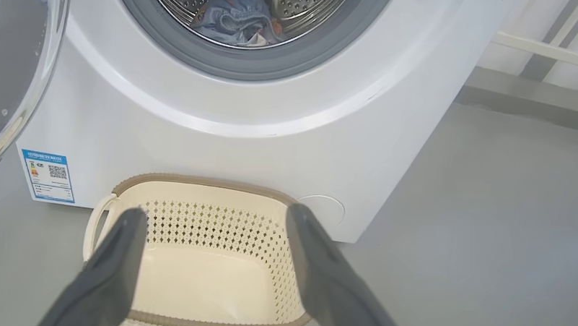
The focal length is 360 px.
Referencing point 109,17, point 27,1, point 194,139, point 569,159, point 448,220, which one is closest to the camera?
point 27,1

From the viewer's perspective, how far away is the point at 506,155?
1169 millimetres

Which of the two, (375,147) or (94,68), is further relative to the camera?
(375,147)

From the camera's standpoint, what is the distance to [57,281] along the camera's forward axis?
1.494ft

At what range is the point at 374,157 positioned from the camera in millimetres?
528

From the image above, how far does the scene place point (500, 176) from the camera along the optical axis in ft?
3.464

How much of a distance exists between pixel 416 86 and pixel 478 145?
81.5 cm

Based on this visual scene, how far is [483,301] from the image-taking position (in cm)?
67.8

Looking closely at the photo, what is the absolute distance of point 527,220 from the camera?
36.40 inches

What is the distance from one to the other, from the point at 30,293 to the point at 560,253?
1.025 metres

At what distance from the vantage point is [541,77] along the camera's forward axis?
162.4cm

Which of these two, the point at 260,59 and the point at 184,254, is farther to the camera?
the point at 184,254

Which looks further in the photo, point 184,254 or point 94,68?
point 184,254

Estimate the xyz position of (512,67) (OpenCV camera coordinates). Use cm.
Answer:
(91.2, -39.4, 159.9)

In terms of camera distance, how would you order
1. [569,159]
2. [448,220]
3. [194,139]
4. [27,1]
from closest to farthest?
[27,1] → [194,139] → [448,220] → [569,159]

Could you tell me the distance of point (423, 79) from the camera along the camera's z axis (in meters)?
0.451

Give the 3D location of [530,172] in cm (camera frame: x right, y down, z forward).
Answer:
(68.0, 2.6, 112.0)

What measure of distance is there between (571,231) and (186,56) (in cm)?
98.8

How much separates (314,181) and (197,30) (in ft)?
0.933

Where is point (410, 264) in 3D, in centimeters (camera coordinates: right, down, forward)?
(21.6, 18.6, 69.2)

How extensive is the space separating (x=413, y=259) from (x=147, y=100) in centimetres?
55.7

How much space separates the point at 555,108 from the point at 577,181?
0.441m

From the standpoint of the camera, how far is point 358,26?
0.415 metres
